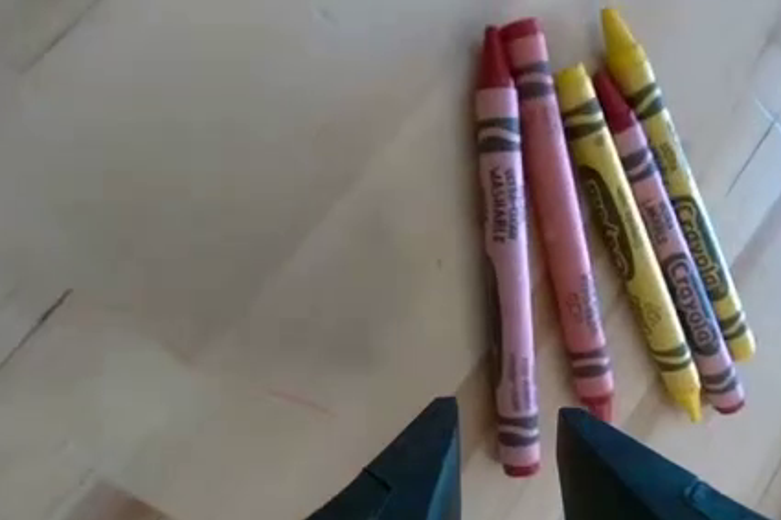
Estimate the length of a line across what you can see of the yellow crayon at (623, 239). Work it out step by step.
Actual size ≈ 8.8 cm
Edges: (562, 72), (689, 415)
Apparent size = sqrt((689 - 562)^2 + (415 - 72)^2) = 366 px
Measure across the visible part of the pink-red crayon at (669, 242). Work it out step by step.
Actual size ≈ 8.9 cm
Edges: (611, 79), (731, 412)
Apparent size = sqrt((731 - 611)^2 + (412 - 79)^2) = 354 px
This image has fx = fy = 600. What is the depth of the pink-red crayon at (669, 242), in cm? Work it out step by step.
Distance from the camera = focal length * actual size / apparent size = 600 * 8.9 / 354 = 15.1 cm
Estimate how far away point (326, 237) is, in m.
0.11
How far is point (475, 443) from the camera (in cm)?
12.9
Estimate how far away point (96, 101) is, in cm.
9.2
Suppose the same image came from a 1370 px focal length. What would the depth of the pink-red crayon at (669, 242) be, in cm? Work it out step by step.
Distance from the camera = focal length * actual size / apparent size = 1370 * 8.9 / 354 = 34.4 cm
